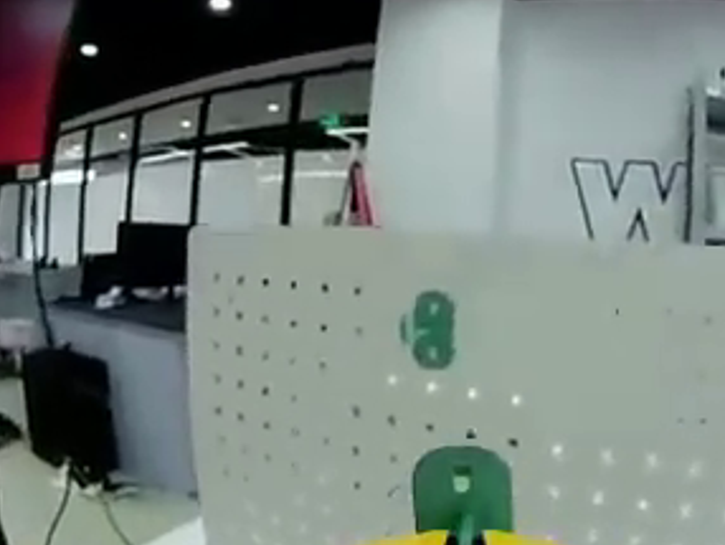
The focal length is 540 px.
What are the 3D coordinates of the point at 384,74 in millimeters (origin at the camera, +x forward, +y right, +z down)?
(2809, 89, -1083)

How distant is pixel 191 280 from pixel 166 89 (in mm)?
5105

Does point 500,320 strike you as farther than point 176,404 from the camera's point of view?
No

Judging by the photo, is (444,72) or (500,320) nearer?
(500,320)

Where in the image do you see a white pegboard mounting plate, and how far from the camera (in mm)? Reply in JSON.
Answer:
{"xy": [711, 495], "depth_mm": 220}

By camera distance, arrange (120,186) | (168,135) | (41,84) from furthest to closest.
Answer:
1. (120,186)
2. (168,135)
3. (41,84)

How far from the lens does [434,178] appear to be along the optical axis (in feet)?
8.688

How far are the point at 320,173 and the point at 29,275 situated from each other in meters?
2.989

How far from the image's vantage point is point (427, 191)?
267.2 cm

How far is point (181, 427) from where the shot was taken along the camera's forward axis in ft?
6.808

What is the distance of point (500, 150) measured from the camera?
257.1 cm

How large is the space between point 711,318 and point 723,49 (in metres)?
2.765

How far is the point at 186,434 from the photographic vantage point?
206.4 centimetres

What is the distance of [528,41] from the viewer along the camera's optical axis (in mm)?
2663

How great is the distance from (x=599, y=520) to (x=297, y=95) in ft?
13.373

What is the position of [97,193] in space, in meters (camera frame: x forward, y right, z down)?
(5.387, -2.966, -0.858)

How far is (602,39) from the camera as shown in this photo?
2450 mm

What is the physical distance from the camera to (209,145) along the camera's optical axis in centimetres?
449.8
